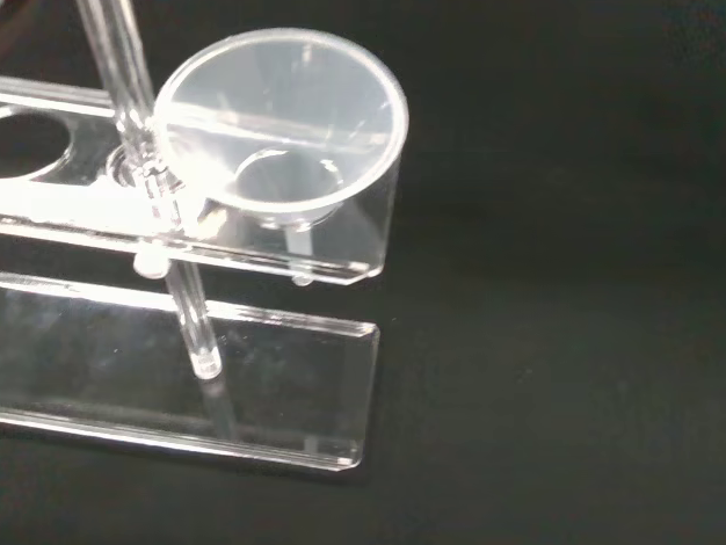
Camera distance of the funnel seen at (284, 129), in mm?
303 mm.
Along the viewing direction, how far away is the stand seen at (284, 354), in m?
0.452 m.
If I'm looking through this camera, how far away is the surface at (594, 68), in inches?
25.4 in.
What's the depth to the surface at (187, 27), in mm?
655 mm.
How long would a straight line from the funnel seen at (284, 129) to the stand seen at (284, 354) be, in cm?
18.8 cm.
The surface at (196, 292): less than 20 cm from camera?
Nope.
